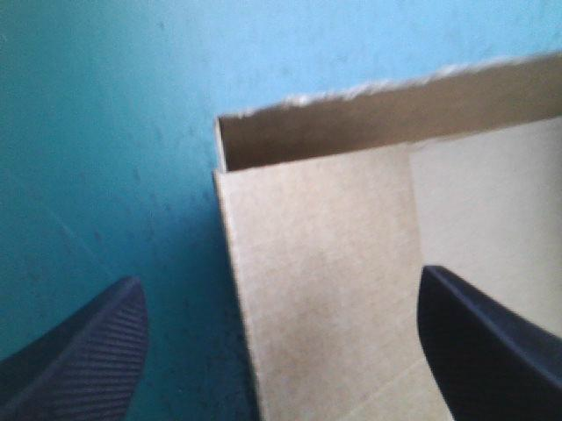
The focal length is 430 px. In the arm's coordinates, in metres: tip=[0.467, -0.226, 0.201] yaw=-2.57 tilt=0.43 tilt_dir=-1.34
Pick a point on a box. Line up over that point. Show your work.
Box: at (356, 188)
Spot straight below the gripper: (271, 286)
Gap right in the image ≈ 0.038 m
Gap up in the image ≈ 0.033 m
Image right, in the arm's axes = (cos(yaw), sin(yaw)) = (cos(-2.57), sin(-2.57)) = (-0.841, -0.541)
Image up, in the arm's axes = (-sin(yaw), cos(yaw)) = (0.541, -0.841)
Move = gap right × image right + gap up × image up = 0.038 × (-0.841, -0.541) + 0.033 × (0.541, -0.841) = (-0.014, -0.048) m
Target = tip + move = (0.467, -0.226) + (-0.014, -0.048) = (0.453, -0.274) m
Length of the move = √((-0.014)² + (-0.048)²) = 0.050 m
Lined up already (within 0.02 m)? 0.050 ≥ 0.02, so no
